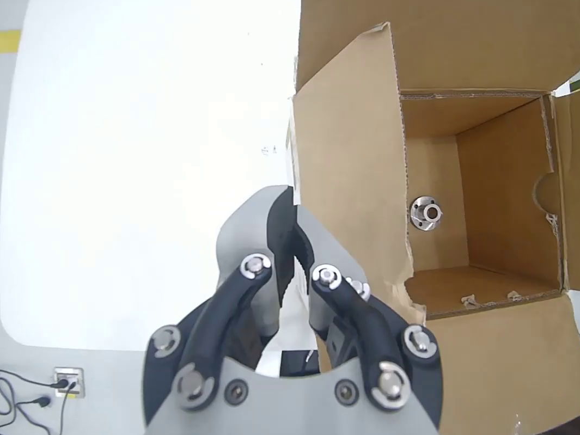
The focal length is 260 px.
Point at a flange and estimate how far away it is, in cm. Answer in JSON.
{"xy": [426, 213], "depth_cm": 41.3}
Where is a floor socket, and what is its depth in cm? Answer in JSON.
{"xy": [71, 377], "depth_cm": 89.2}
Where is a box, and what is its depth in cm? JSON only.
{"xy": [348, 158], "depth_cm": 19.2}
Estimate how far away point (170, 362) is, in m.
0.065
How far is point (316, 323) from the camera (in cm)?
9.1
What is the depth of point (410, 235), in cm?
42.5
